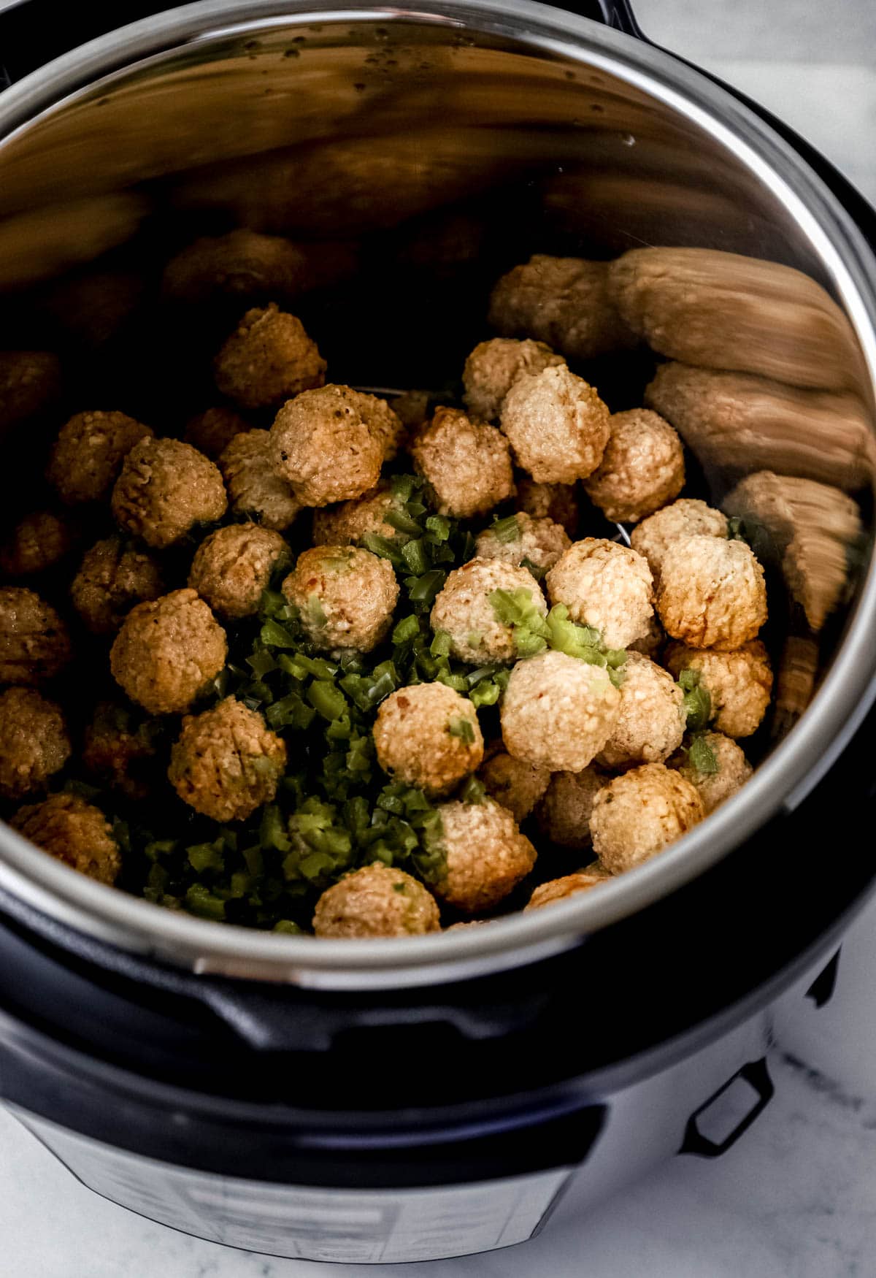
Estimate the camera's range to the browned meatball located at 168,652. Answer in a sentence.
The camera is separated from the browned meatball located at 168,652 by 384 mm.
Is the browned meatball located at 168,652 small enough across to fit a 50 mm opening? True or false?
true
